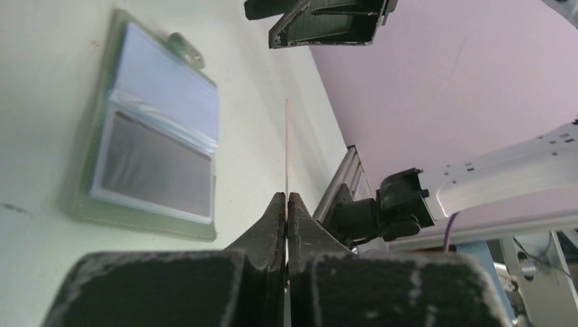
Prompt: The point at column 511, row 191 is it farther from camera than the point at column 84, row 89?
a) No
b) Yes
Response: b)

Prompt: how far away is the point at column 321, row 73 from the camera in this shot
a) 54.3 inches
b) 194.1 inches
c) 28.7 inches
d) 102.6 inches
Response: c)

Prompt: At what distance from the camera does the point at column 192, row 216 appear?
a) 16.2 inches
b) 8.5 inches
c) 4.5 inches
d) 2.3 inches
Response: b)

Prompt: Give the depth of the point at column 98, row 13 relative to the camera.
a) 7.9 inches
b) 16.0 inches
Response: a)

Prompt: How far is the point at column 187, row 180 from where the picture was taken?
a) 8.6 inches
b) 36.2 inches
c) 4.2 inches
d) 17.6 inches
Response: a)

Prompt: If you measured straight from the point at column 5, row 93 to the point at column 192, row 216 with a ruler, what would you get?
a) 21.4 inches
b) 4.9 inches
c) 10.2 inches
Response: b)

